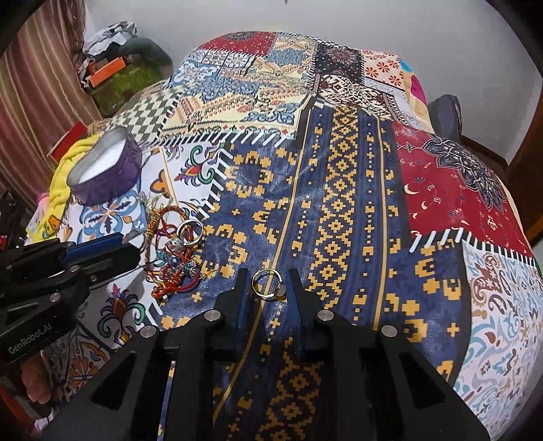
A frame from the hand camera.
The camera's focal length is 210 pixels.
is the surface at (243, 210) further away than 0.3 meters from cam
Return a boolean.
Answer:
False
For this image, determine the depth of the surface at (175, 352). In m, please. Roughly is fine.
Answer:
0.06 meters.
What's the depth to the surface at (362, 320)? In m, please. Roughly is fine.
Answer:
0.09 meters.
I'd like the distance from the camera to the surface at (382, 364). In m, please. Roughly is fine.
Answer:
0.05 meters.
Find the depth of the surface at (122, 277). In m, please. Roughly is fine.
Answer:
0.13 meters.
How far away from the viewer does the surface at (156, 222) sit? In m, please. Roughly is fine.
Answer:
0.16 meters.
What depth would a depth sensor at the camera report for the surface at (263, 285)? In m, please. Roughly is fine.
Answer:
0.13 meters.
